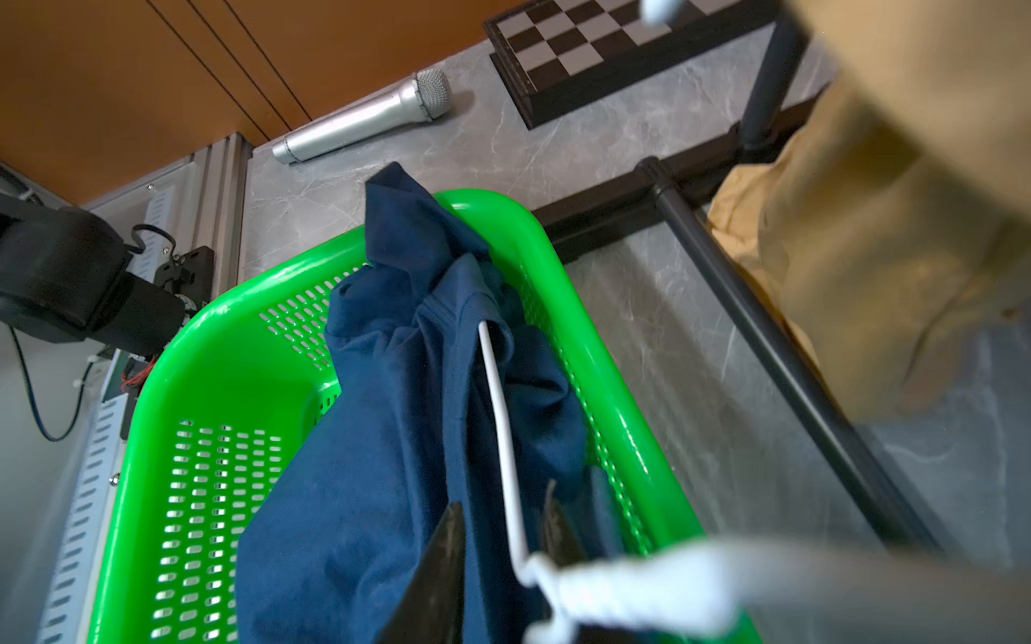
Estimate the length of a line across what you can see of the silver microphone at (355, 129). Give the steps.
Actual size ~ 23.3 cm
Endpoints: (283, 164), (449, 85)
Apparent size = sqrt((449 - 283)**2 + (164 - 85)**2) = 184 px
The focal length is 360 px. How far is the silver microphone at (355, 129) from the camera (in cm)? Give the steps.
Depth = focal length * actual size / apparent size = 360 * 23.3 / 184 = 45.6 cm
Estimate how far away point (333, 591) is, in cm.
15.4
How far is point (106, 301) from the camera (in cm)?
31.1
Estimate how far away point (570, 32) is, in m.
0.389
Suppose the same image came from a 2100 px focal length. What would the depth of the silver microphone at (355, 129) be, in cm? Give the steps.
Depth = focal length * actual size / apparent size = 2100 * 23.3 / 184 = 265.9 cm
